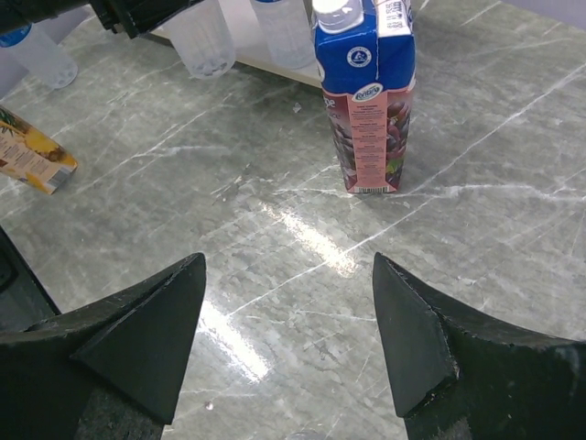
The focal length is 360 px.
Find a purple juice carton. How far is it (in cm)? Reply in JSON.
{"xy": [364, 41], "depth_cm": 22.9}
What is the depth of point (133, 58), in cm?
61.6
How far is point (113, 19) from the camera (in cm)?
32.5
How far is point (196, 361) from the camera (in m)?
0.411
